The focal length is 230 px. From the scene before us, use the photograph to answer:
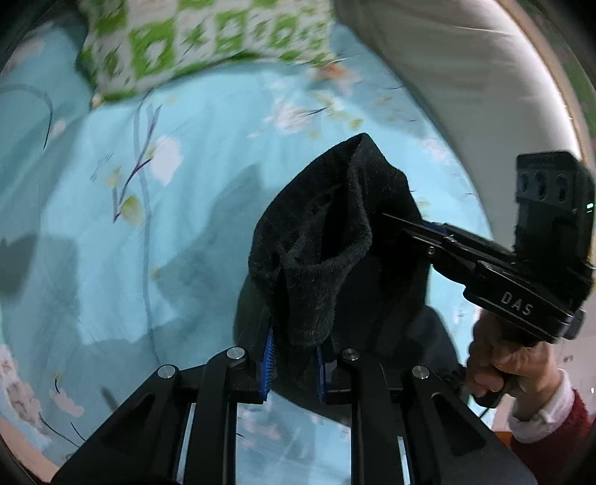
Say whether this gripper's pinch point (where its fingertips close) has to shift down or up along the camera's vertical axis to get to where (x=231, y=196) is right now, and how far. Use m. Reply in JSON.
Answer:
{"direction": "up", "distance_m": 0.081}

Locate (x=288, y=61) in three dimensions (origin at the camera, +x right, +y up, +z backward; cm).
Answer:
(-0.7, 25.7, -23.7)

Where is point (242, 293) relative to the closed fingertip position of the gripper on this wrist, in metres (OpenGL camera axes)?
(-0.042, -0.001, -0.053)

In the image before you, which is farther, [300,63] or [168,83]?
[300,63]

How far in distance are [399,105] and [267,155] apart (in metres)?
0.339

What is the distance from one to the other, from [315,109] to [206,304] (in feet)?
0.878

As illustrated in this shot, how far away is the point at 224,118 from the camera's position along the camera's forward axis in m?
0.194

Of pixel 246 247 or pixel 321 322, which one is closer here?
pixel 321 322

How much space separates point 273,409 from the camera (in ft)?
0.567

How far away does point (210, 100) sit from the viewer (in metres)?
0.187

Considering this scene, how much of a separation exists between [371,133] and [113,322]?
0.396 metres

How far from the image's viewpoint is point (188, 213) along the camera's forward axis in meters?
0.168

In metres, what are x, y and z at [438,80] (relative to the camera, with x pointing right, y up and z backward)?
(0.308, 0.360, -0.316)

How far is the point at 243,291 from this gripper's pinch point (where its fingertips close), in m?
0.067

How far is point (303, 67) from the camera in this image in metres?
0.263

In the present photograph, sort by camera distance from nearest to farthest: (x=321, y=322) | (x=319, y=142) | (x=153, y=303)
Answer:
(x=321, y=322) < (x=153, y=303) < (x=319, y=142)

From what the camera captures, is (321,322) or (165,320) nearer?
(321,322)

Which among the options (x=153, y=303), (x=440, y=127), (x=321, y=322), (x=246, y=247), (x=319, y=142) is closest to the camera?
(x=321, y=322)

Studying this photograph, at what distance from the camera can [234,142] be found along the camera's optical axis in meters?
0.198

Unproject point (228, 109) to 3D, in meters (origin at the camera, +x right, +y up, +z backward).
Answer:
(-0.067, 0.143, -0.197)

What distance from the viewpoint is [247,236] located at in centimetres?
19.5

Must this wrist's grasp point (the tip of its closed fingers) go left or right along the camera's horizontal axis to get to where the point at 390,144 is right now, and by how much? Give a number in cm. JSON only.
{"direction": "right", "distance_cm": 16.1}

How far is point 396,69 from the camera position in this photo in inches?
14.05

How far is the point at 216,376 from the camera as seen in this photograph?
65mm

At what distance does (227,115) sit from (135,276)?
6.76 inches

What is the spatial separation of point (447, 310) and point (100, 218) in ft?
1.626

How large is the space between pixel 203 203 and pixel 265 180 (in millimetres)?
66
